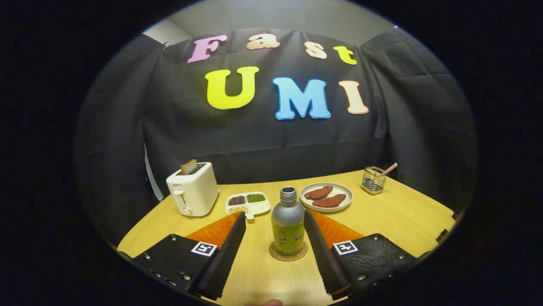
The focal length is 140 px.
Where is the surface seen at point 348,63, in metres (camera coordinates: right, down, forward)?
(0.547, -0.824, 0.692)

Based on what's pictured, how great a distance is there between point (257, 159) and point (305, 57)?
823mm

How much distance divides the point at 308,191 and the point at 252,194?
221 mm

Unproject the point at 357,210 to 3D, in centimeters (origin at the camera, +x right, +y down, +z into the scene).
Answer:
(26.4, 19.1, 36.4)

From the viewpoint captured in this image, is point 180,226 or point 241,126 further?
point 241,126

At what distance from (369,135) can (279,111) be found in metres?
0.621

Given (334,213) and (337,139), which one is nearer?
(334,213)

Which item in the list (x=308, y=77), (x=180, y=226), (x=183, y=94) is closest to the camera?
(x=180, y=226)

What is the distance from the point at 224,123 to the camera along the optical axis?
658 millimetres

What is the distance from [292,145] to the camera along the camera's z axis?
0.729 m

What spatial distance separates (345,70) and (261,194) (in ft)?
3.441

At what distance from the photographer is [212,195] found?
470 millimetres

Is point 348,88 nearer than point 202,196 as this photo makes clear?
No

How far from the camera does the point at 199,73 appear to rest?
1.890ft

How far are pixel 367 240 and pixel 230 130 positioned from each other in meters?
0.711

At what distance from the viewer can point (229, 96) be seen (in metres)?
0.640

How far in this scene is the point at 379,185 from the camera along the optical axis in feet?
1.455

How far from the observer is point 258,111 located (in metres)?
0.676

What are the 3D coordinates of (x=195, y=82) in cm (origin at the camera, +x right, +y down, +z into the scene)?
(-46.0, -50.3, 58.1)

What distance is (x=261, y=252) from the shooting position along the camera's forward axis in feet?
0.813

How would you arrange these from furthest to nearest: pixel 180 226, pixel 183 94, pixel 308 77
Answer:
pixel 308 77 > pixel 183 94 > pixel 180 226

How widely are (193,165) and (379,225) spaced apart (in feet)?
2.156

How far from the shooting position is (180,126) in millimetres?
615
